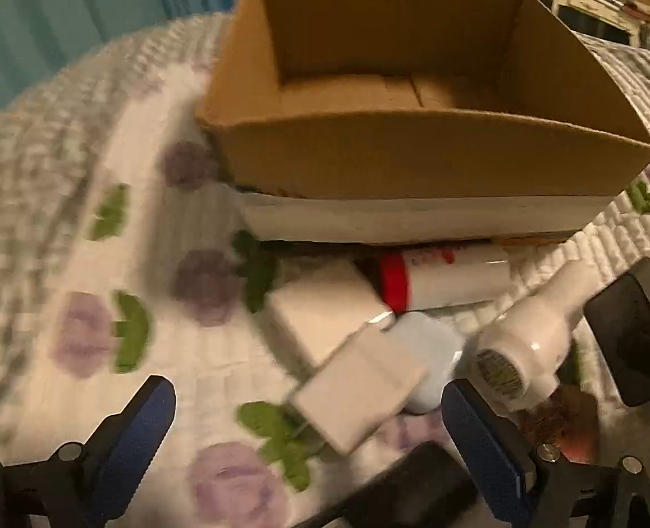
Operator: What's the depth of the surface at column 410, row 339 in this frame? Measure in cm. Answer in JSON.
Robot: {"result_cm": 16.0}
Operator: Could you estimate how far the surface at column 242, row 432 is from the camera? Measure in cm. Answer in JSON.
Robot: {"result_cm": 14.2}
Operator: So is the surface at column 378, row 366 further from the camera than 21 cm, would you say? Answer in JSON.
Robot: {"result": false}
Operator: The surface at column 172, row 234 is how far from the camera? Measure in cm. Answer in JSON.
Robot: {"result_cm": 20.0}
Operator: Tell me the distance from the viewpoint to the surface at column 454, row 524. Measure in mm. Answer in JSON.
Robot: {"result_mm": 109}
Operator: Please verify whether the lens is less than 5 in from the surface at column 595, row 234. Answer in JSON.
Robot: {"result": false}
